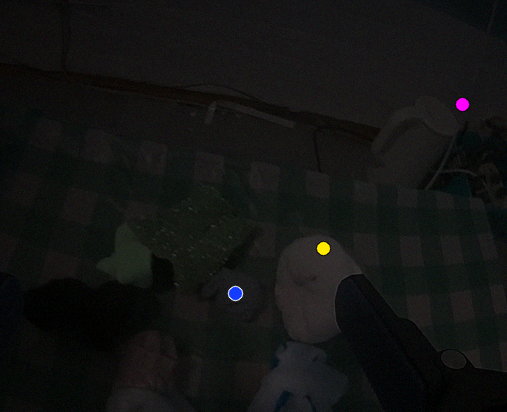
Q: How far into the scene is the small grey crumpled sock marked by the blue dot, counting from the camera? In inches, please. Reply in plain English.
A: The camera is separated from the small grey crumpled sock marked by the blue dot by 12.0 inches.
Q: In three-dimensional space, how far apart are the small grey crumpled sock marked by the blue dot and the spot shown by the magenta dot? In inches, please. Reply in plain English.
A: The small grey crumpled sock marked by the blue dot and the spot shown by the magenta dot are 35.6 inches apart.
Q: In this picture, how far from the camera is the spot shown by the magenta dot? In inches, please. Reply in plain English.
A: Relative to the camera, the spot shown by the magenta dot sits at a depth of 35.2 inches.
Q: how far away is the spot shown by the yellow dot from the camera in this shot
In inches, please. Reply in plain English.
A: As far as I can tell, the spot shown by the yellow dot is 11.7 inches from the camera.
